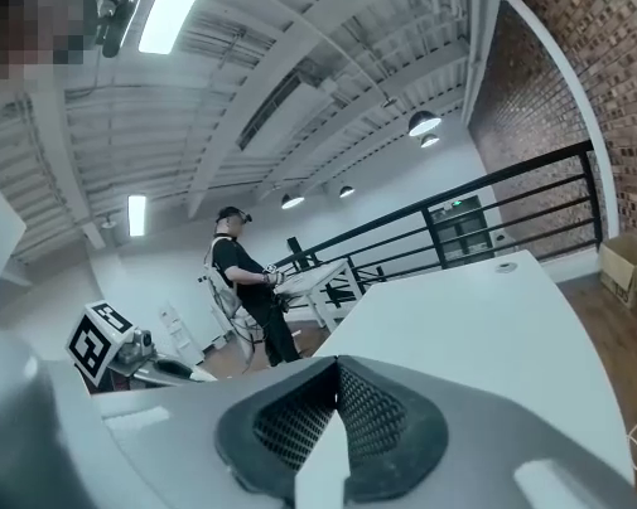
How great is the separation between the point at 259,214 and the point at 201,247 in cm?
165.6

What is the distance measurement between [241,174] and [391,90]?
311.1cm

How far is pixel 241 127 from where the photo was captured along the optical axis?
6.499 ft

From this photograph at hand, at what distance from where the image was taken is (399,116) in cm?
361.1

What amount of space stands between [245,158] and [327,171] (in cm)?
265.3

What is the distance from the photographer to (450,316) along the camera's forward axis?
0.356 m

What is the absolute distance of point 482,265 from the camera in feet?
1.507

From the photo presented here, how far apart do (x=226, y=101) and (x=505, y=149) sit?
4290mm

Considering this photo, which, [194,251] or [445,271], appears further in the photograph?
[194,251]

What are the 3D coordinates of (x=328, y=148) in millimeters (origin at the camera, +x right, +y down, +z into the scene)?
(195, -2524, 4189)

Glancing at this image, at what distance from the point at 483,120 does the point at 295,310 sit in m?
5.090

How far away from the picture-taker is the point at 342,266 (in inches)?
66.99

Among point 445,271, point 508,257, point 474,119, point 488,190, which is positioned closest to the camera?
point 508,257

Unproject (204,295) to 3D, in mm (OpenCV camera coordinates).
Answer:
(-2423, 843, 3741)

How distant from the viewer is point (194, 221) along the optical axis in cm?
378.2

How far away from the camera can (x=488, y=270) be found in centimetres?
41.9

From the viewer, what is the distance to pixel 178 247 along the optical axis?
3488mm

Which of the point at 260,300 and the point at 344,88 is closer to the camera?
the point at 260,300

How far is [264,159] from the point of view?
3.541 m

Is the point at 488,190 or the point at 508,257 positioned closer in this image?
the point at 508,257

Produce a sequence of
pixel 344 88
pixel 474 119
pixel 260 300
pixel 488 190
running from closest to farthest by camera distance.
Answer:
1. pixel 260 300
2. pixel 344 88
3. pixel 474 119
4. pixel 488 190

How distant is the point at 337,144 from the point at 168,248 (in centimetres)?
428.5

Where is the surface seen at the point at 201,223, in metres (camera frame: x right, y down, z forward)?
(-2.572, -0.683, 3.880)
